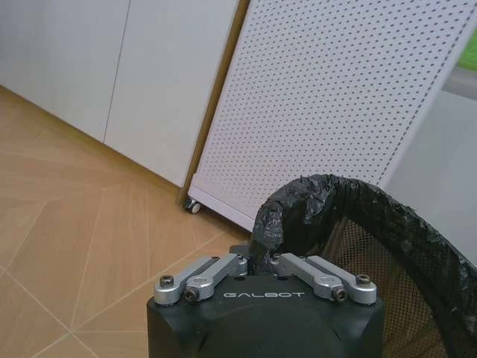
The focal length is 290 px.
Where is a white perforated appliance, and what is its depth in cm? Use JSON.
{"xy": [333, 81], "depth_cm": 76.7}
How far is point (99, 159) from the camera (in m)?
1.179
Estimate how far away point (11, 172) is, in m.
0.897
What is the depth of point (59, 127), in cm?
129.9
